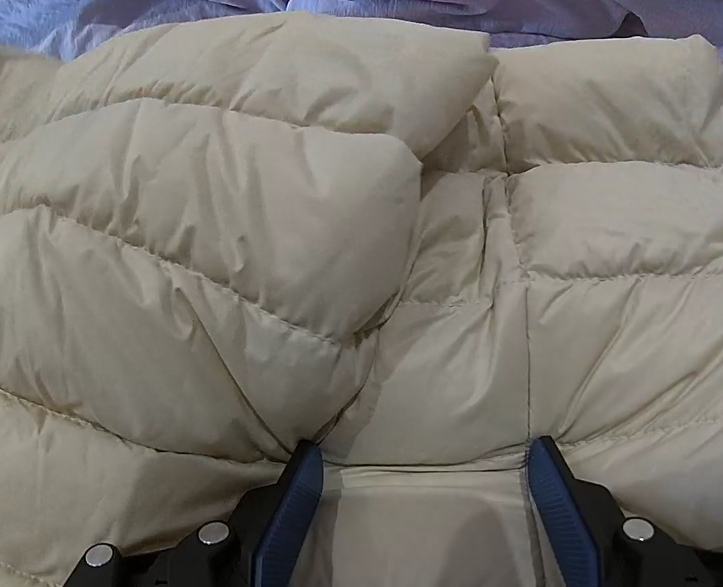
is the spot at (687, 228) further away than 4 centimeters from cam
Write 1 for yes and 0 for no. 1
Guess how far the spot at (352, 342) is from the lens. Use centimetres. 10.9 centimeters from the camera.
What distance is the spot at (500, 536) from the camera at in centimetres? I'd say 8.5 centimeters.
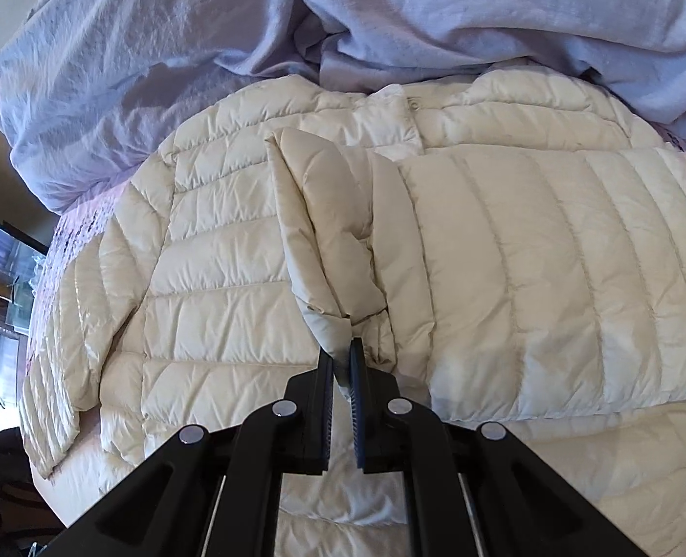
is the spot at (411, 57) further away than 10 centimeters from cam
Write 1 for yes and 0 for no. 1
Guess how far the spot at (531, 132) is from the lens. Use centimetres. 17.8 centimeters from the camera.
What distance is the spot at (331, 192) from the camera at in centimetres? I'd say 11.4 centimeters.
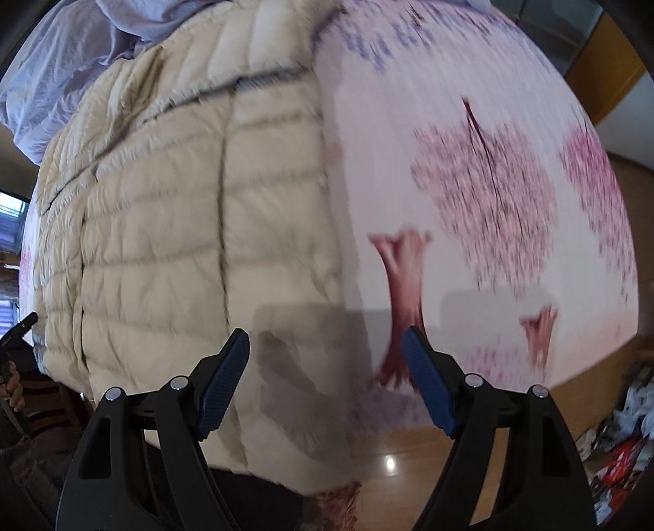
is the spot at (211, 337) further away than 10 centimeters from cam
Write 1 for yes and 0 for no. 1
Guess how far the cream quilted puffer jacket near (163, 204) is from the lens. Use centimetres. 20.7 centimeters from the camera.
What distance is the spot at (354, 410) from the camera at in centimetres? I'd say 17.4 centimeters.
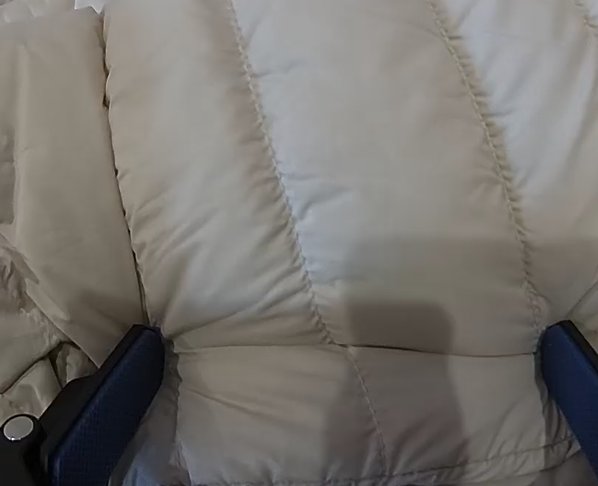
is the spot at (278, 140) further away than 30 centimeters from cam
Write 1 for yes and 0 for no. 0
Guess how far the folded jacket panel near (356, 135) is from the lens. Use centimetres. 10.8 centimeters from the camera.
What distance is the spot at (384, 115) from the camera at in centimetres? I'd say 10.8 centimeters.
